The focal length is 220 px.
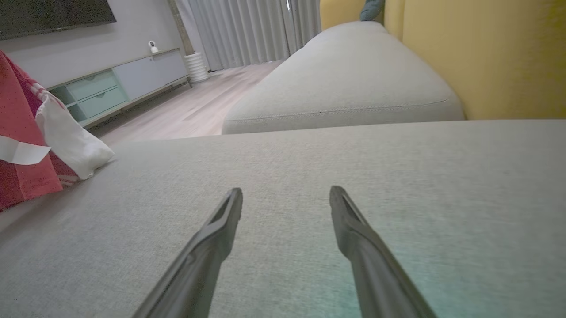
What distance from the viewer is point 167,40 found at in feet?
9.575

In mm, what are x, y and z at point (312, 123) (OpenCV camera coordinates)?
(63, -118, 475)

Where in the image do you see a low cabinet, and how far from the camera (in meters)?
(124, 83), 2.068 meters

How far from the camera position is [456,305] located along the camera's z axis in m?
0.100

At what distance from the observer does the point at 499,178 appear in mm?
158

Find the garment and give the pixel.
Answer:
(22,145)

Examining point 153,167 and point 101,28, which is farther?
point 101,28

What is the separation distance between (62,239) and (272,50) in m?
3.812

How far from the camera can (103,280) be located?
15.7 cm

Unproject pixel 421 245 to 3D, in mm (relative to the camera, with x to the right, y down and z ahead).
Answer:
(82, 41, 127)

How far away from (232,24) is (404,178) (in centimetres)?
404.5

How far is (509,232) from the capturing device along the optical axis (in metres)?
0.122

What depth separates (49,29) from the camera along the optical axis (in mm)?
1694

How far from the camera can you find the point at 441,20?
578 mm

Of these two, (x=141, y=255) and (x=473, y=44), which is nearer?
(x=141, y=255)

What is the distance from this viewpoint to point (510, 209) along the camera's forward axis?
0.441 feet

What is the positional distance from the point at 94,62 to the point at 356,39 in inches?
99.08

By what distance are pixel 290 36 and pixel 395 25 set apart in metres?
2.350

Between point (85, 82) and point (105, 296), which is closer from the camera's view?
point (105, 296)
